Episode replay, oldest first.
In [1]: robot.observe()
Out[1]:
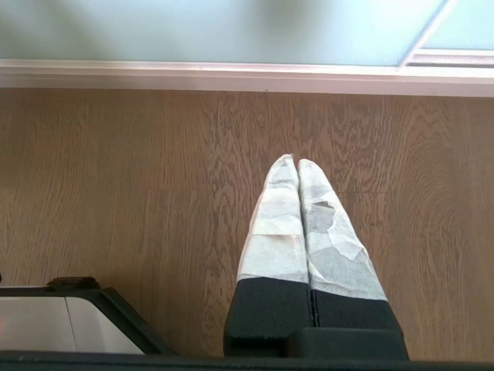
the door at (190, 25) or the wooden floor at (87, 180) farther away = the wooden floor
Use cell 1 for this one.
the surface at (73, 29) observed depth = 57.1 centimeters
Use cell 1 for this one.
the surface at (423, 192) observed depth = 67.0 centimeters
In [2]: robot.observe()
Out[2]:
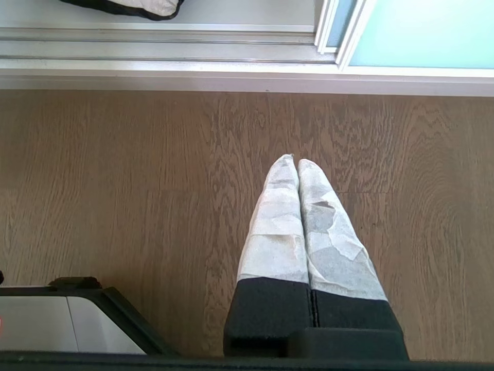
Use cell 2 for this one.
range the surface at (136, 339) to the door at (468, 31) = 68.8 centimeters
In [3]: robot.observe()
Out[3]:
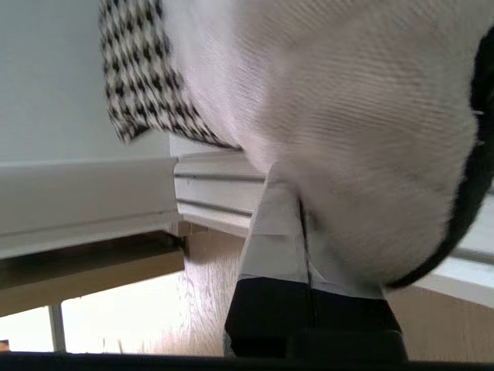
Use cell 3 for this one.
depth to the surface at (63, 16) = 43.0 centimeters
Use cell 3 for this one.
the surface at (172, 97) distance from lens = 23.1 centimeters
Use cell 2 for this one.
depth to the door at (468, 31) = 53.2 centimeters
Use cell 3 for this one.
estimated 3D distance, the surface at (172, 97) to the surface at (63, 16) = 31.2 centimeters
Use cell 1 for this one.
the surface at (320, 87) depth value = 70.6 centimeters
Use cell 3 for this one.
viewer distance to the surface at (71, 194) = 47.2 centimeters
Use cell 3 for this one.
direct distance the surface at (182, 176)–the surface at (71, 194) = 15.5 centimeters
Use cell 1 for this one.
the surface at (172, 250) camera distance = 67.2 centimeters
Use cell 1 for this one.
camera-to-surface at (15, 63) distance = 68.5 centimeters
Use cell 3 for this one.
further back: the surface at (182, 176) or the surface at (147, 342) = the surface at (147, 342)
